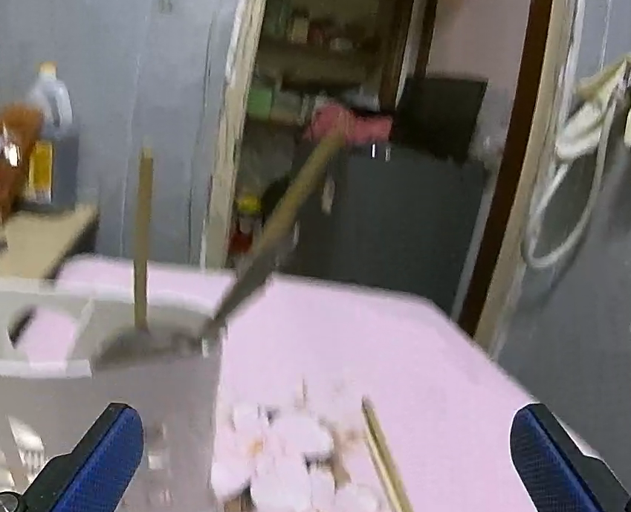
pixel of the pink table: <431, 374>
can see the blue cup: No
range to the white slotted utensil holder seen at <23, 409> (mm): 140
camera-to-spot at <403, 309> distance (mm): 566
